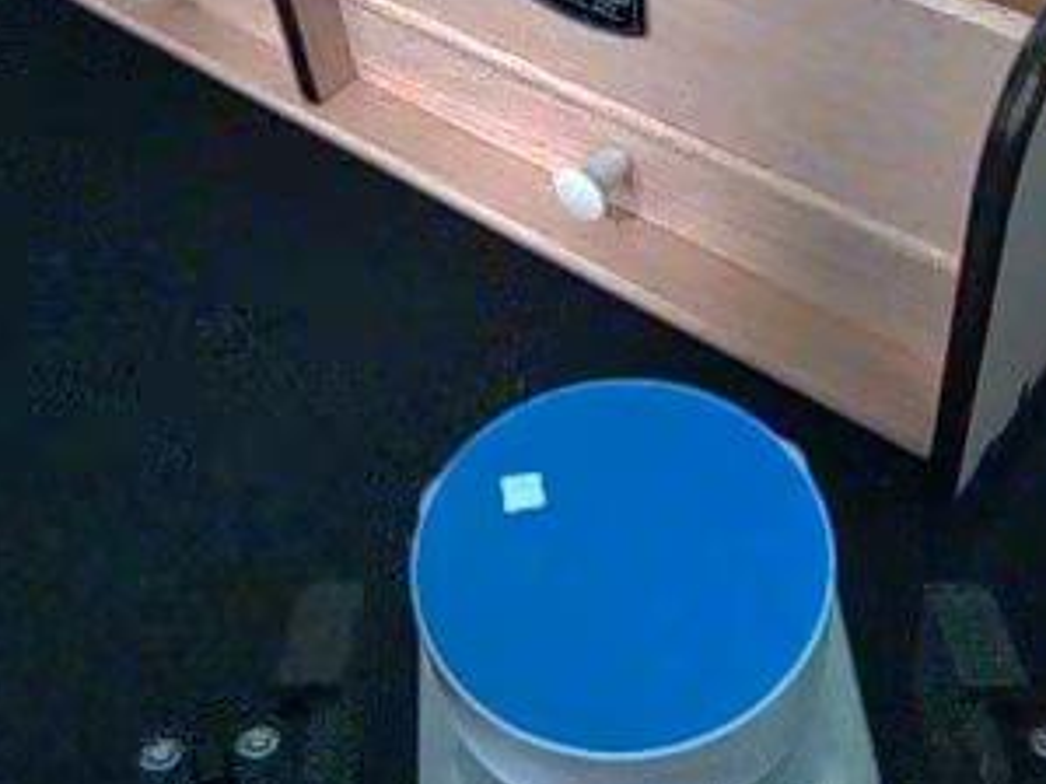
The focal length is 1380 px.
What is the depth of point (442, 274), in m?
0.289
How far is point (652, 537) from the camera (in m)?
0.175
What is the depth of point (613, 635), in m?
0.167
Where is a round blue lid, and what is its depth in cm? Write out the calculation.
Location: (624, 575)
Edge pixels: (414, 570), (834, 570)
Size in the image = 834 - 414 = 420 px
True size: about 5.3 cm
Distance from the camera = focal length * true size / size in the image = 1380 * 5.3 / 420 = 17.4 cm
